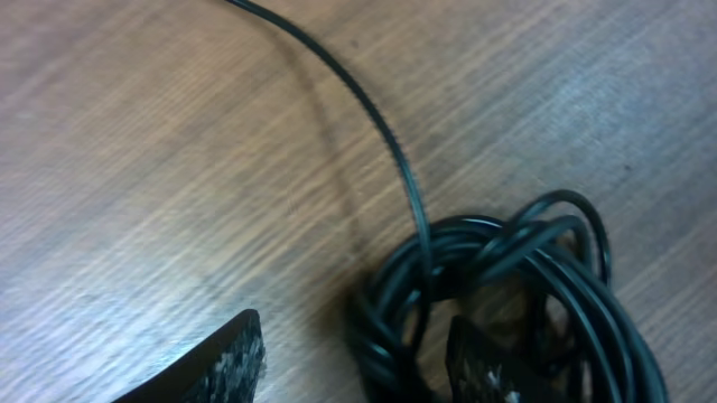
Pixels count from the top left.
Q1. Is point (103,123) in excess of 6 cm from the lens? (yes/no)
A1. yes

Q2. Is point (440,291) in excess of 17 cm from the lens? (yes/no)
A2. no

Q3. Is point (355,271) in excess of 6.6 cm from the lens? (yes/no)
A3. yes

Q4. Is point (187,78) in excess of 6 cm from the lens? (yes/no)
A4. yes

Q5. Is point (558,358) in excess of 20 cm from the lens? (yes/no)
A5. no

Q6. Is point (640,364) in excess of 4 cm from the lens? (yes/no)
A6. yes

